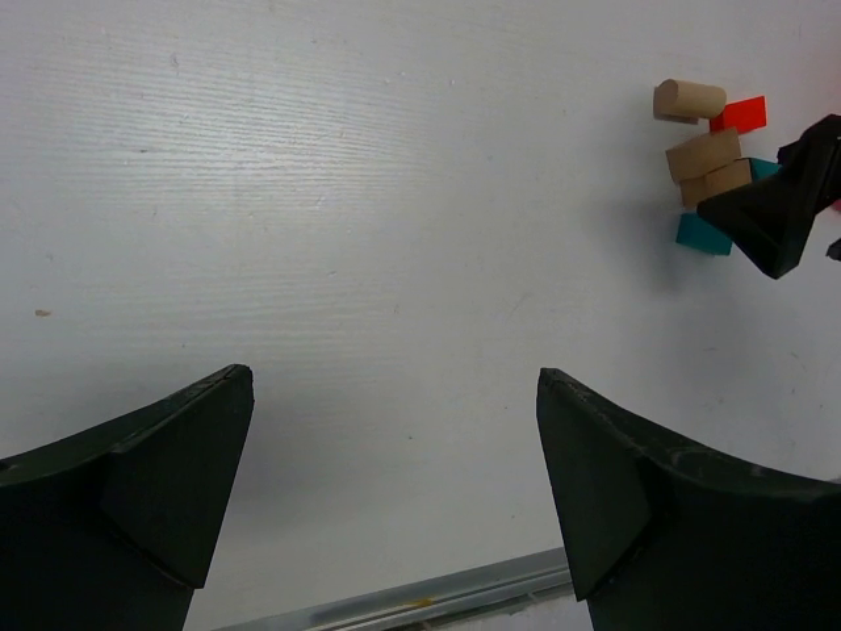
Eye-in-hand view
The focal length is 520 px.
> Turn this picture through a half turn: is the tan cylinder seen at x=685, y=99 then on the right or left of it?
left
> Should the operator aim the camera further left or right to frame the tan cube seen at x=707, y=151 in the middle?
right
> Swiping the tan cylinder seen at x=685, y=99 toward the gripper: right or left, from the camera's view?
left
